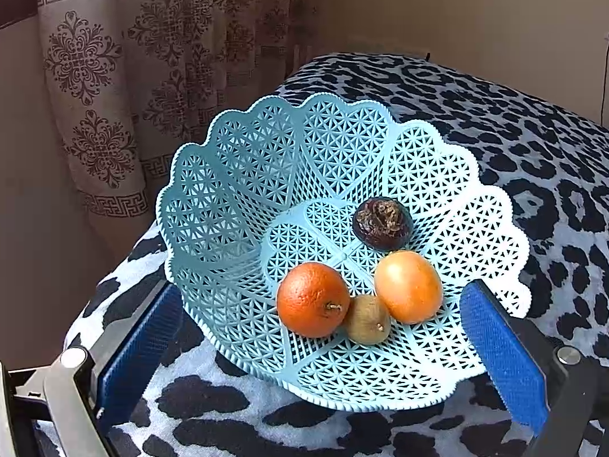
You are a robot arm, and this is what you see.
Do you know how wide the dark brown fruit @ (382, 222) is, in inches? 1.6
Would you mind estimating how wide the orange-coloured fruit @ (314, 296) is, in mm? 37
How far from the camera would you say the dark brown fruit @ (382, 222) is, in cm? 22.1
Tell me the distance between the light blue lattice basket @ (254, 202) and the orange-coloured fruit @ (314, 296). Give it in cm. 9.4
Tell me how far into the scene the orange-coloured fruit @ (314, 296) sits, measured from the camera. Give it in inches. 6.4
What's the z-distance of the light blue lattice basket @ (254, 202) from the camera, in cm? 23.6
